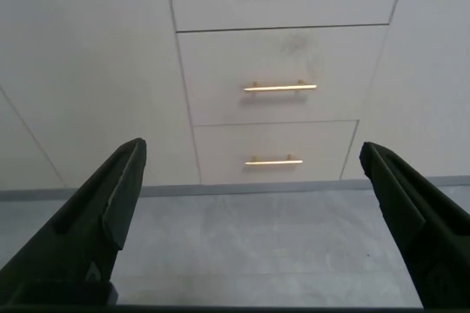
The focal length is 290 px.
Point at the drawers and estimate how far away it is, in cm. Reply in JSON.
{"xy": [279, 64], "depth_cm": 56.9}
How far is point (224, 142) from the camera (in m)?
0.704
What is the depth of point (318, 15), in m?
0.503
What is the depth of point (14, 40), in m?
0.525
